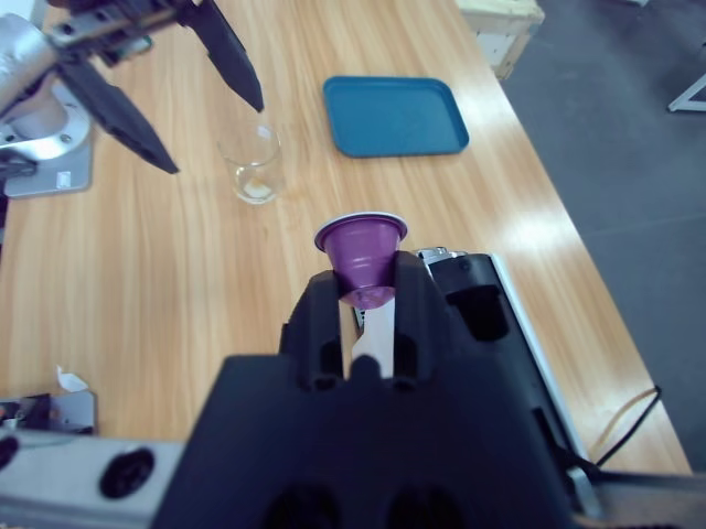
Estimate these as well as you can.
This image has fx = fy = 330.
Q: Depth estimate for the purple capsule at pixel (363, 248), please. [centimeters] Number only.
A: 12.0
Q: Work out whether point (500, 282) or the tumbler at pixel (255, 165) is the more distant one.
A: tumbler at pixel (255, 165)
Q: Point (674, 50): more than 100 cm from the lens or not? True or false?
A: True
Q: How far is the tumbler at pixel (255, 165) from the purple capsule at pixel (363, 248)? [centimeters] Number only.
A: 34.1
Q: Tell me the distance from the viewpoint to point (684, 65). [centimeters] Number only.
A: 237.9
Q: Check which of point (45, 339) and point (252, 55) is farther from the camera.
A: point (252, 55)
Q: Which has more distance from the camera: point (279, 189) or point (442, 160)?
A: point (442, 160)
